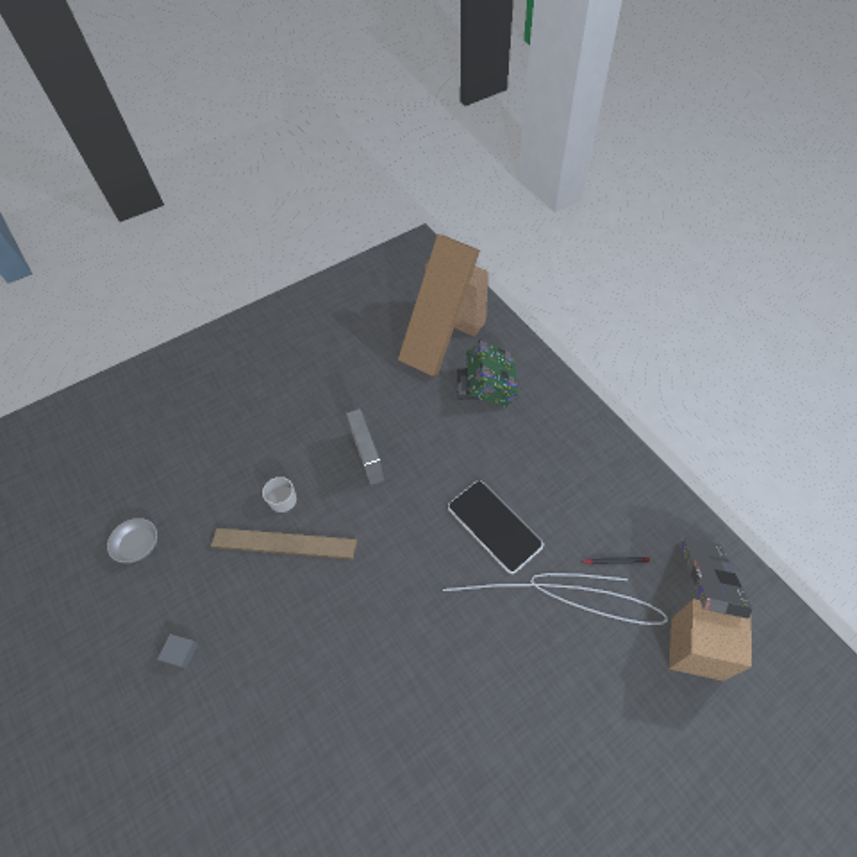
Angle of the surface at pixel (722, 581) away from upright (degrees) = 49°
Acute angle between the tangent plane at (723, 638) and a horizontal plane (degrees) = 0°
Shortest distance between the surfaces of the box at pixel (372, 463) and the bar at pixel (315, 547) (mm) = 93 mm
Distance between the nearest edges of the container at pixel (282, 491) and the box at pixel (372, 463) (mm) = 108 mm
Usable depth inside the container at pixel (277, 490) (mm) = 24 mm
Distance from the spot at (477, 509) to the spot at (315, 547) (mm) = 244 mm
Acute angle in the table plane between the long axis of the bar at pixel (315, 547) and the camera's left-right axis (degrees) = 7°
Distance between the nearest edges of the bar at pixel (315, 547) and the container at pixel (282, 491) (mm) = 36 mm
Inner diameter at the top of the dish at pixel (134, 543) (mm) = 64 mm
